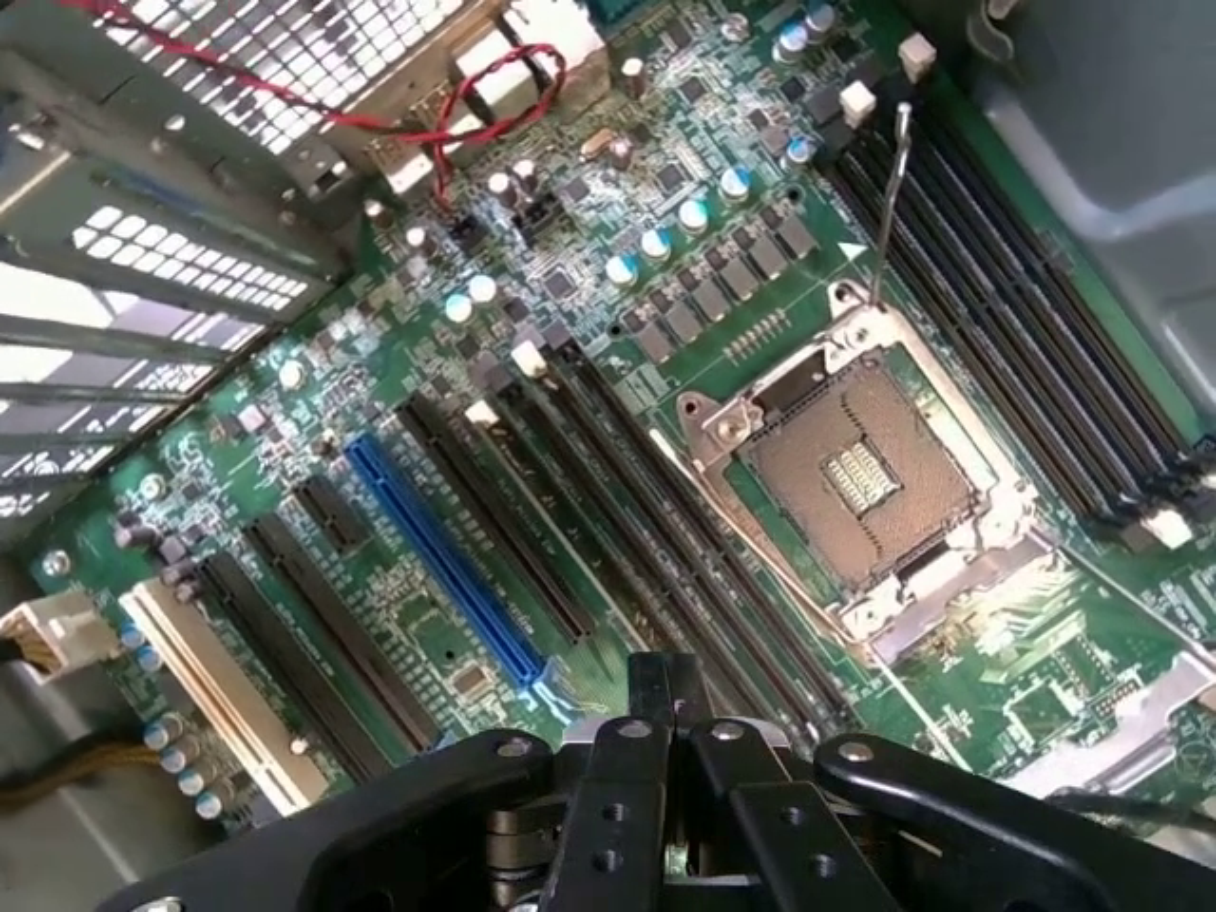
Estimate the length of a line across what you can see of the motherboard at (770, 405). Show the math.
True size ≈ 30.8 cm
Opposite edges: (175, 422), (1180, 394)
Size in the image = √((1180 − 175)² + (422 − 394)²) = 1005 px
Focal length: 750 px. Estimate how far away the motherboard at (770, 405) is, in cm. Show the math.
Depth = focal length × true size / size in the image = 750 × 30.8 / 1005 = 23.0 cm
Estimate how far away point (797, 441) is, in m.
0.224
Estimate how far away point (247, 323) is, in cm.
21.7
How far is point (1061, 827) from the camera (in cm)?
8.4
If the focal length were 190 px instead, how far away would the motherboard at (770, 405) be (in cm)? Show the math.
Depth = focal length × true size / size in the image = 190 × 30.8 / 1005 = 5.8 cm
